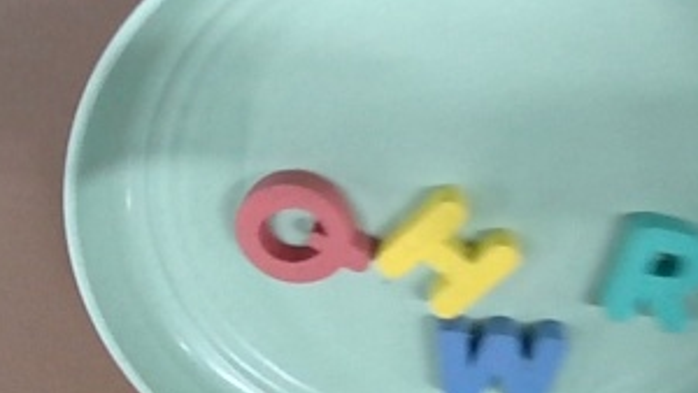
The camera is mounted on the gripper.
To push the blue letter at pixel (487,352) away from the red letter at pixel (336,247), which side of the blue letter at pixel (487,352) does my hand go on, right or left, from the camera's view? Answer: Left
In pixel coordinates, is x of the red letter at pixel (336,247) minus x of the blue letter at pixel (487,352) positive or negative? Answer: Negative
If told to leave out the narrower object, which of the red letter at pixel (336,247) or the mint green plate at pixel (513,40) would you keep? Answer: The mint green plate
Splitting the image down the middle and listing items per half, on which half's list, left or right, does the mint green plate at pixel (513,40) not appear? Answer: Left
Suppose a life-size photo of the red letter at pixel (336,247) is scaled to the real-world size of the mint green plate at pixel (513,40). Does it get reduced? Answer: No
